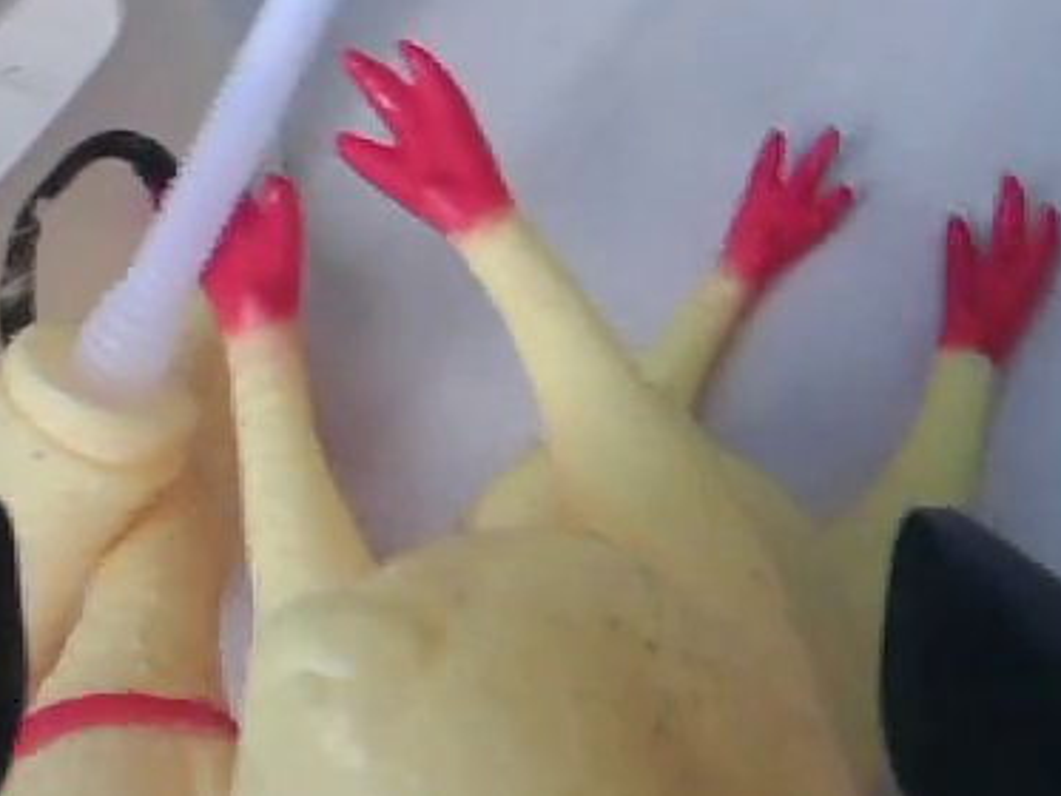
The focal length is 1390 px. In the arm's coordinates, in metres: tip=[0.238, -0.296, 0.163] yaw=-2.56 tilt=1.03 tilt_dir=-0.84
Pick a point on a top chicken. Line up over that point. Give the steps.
Top chicken: at (561, 632)
Going straight down, the gripper lands at: (557, 767)
Gap right in the picture ≈ 0.001 m
Gap up in the picture ≈ 0.016 m
Picture right, in the arm's axes = (cos(yaw), sin(yaw)) = (cos(-2.56), sin(-2.56)) = (-0.836, -0.549)
Picture up, in the arm's axes = (-sin(yaw), cos(yaw)) = (0.549, -0.836)
Move = gap right · picture right + gap up · picture up = 0.001 · (-0.836, -0.549) + 0.016 · (0.549, -0.836) = (0.008, -0.014) m
Target = tip + move = (0.238, -0.296) + (0.008, -0.014) = (0.246, -0.310) m
Length of the move = √(0.008² + (-0.014)²) = 0.016 m
Lined up before moving (within 0.02 m)? 0.016 < 0.02, so yes
